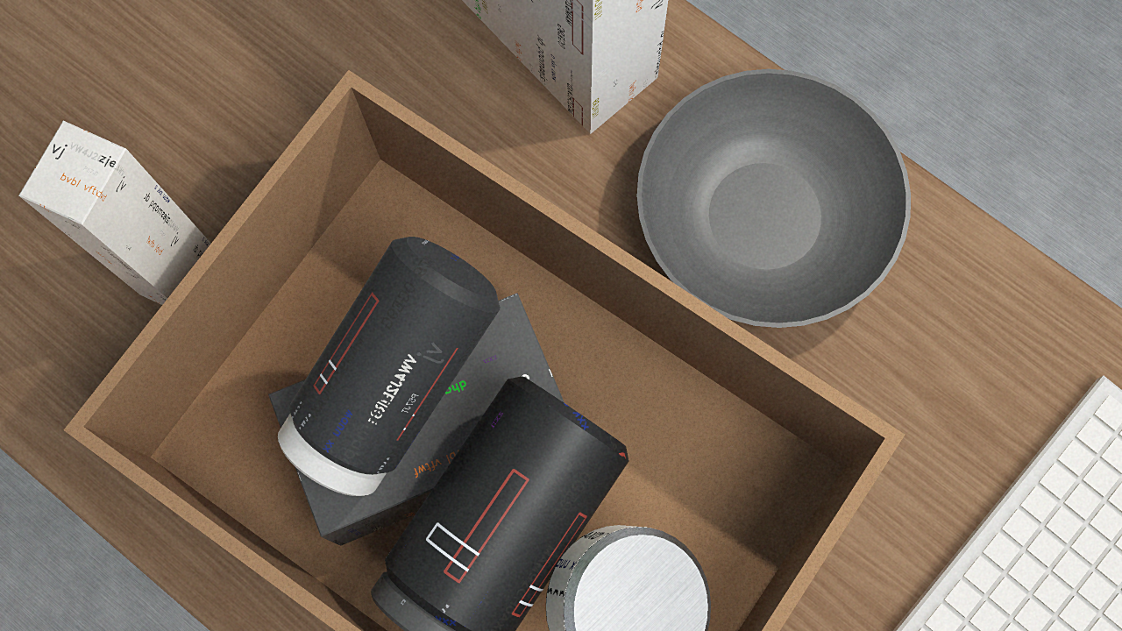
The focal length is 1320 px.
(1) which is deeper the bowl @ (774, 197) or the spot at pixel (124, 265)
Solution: The bowl @ (774, 197)
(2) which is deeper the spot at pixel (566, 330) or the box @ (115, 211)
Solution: The spot at pixel (566, 330)
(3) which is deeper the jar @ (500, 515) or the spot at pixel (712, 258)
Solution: The spot at pixel (712, 258)
